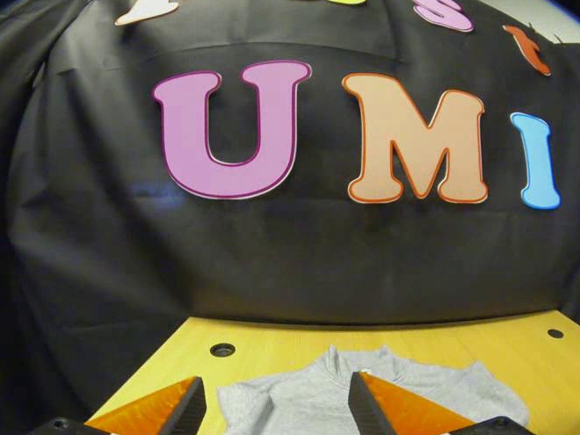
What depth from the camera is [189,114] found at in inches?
19.16

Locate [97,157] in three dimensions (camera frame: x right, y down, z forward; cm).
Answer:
(-40.6, -16.4, 49.3)

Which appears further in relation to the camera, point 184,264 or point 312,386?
point 184,264

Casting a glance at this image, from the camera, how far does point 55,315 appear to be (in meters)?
0.471

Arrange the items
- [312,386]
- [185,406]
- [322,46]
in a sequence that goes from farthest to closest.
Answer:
1. [322,46]
2. [312,386]
3. [185,406]

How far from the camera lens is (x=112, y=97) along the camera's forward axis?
47.3 cm

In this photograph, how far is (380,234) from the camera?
0.530 m

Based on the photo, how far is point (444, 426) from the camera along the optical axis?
68mm

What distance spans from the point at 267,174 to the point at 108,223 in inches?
14.42

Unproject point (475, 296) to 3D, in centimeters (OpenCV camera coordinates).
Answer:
(45.6, 19.7, 55.1)

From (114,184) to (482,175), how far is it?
78.2 cm

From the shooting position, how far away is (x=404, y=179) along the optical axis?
1.667 ft

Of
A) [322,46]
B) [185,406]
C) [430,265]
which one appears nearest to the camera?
[185,406]

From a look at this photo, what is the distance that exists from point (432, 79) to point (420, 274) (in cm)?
47.9

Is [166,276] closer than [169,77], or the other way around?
[169,77]

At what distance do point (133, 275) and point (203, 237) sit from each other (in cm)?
20.7

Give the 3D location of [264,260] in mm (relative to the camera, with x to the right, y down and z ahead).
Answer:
(-49, 96, 544)

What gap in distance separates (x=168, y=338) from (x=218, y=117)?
582 millimetres

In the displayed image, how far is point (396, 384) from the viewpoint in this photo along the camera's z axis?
366 millimetres

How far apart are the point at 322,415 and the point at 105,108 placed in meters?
0.770

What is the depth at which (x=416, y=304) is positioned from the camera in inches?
21.80

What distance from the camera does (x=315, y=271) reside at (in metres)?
0.549

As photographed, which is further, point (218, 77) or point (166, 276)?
point (166, 276)
